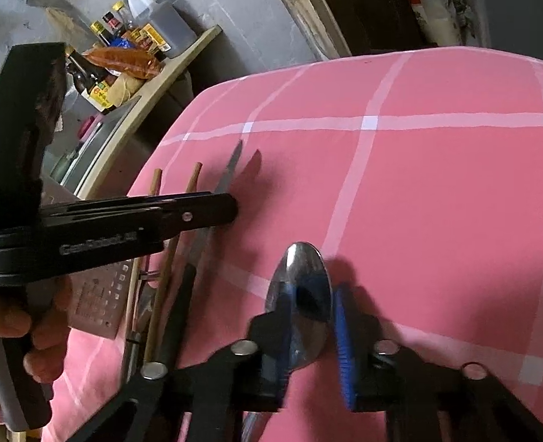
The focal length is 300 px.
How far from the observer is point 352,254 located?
0.123m

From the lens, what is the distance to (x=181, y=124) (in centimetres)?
32.8

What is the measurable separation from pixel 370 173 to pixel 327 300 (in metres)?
0.065

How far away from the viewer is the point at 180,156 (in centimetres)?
28.0

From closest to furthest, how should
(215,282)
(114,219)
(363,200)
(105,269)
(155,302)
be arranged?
(114,219)
(363,200)
(215,282)
(155,302)
(105,269)

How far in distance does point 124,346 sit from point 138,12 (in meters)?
0.715

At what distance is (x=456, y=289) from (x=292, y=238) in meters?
0.083

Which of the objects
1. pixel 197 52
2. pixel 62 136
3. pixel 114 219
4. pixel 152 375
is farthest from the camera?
pixel 62 136

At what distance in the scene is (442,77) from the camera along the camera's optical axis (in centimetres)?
13.6

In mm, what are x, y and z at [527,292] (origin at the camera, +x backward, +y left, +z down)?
(-68, -84, 25)

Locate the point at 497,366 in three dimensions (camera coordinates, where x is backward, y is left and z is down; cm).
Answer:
(-6.6, -7.1, 4.9)

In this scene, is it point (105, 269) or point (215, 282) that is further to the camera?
point (105, 269)

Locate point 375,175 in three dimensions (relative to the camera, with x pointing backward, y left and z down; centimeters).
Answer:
(-13.3, -4.9, -2.2)

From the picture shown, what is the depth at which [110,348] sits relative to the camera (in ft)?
0.748

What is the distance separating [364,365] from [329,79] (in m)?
0.196

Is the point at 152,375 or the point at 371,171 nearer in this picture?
the point at 152,375

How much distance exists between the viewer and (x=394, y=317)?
0.323 feet

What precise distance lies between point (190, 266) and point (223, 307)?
0.048m

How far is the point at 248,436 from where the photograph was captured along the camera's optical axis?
114mm

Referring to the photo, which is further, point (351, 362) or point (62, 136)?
point (62, 136)

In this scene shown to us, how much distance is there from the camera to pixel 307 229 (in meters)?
0.145

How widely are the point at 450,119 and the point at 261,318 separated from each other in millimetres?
125

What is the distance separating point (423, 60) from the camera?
0.158 meters
